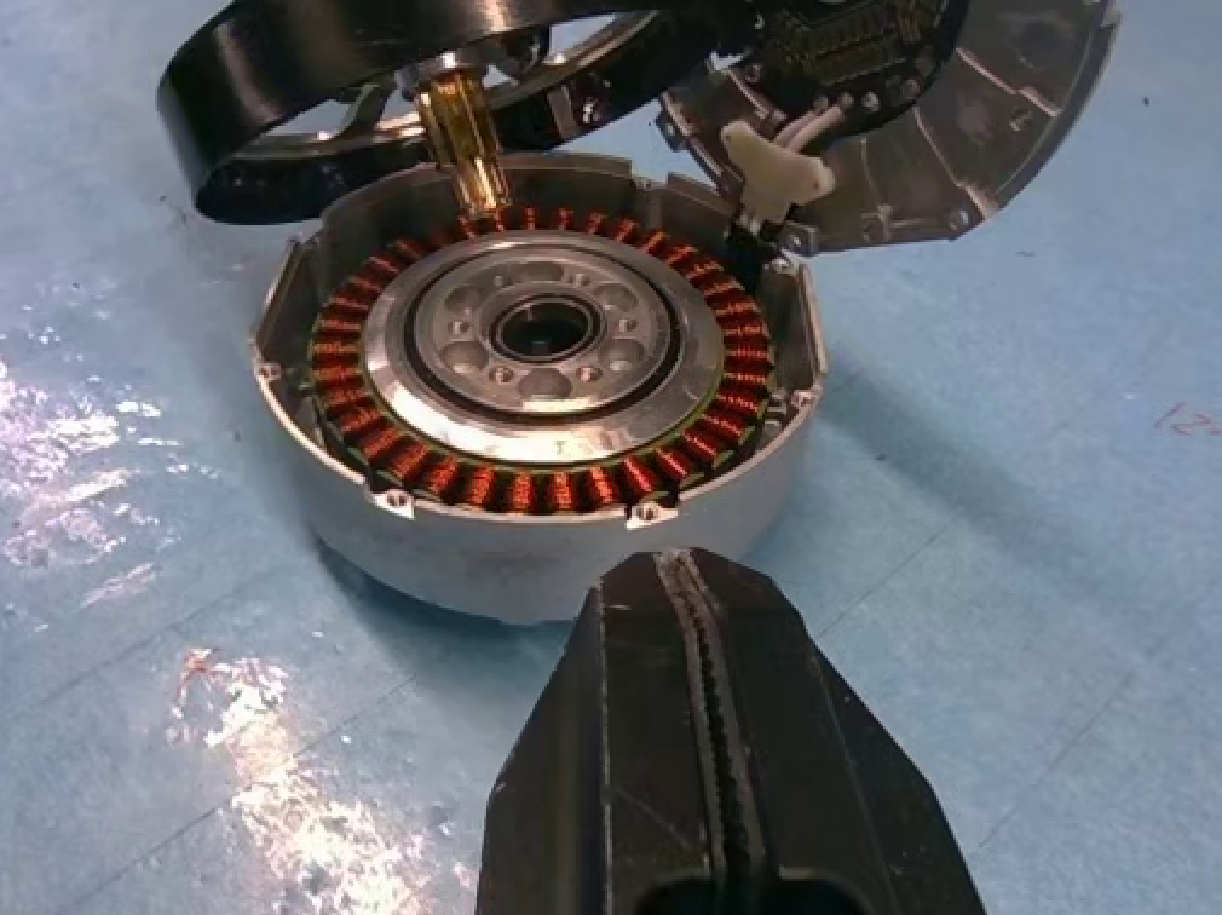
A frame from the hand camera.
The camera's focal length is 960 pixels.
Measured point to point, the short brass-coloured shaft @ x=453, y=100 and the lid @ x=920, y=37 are 0.071 m apart.
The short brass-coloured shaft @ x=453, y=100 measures 0.011 m across.
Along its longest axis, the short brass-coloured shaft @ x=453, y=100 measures 0.025 m.
